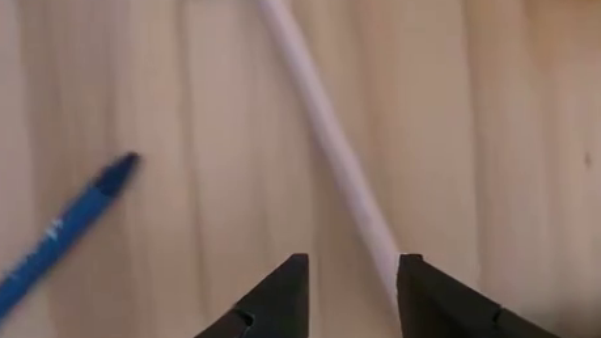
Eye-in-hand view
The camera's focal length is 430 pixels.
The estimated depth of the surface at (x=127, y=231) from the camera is 0.140m.
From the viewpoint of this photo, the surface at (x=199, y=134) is 0.143m away.
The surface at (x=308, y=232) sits 0.142m from the camera.
